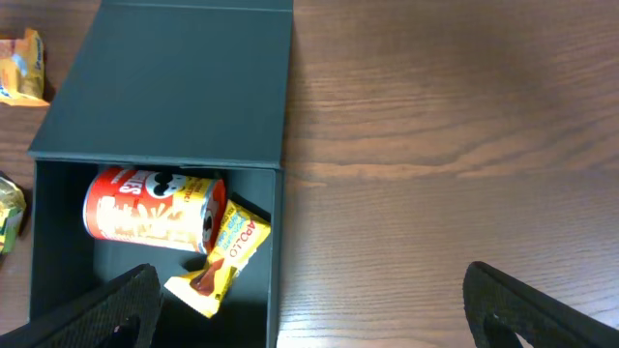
1. Tell me the gap between the fingertips and the can. (Unit: m) Digits only.
0.21
2. Left or right: where is the lid relative to the jaws?
left
3. Is the gripper more to the left than the yellow snack packet @ (20, 49) is?
No.
4. how far away is the yellow snack packet @ (20, 49) from the camera in this shot
(Unit: m) Digits only.
0.30
5. Estimate depth: the lid. (Unit: m) Digits only.
0.27
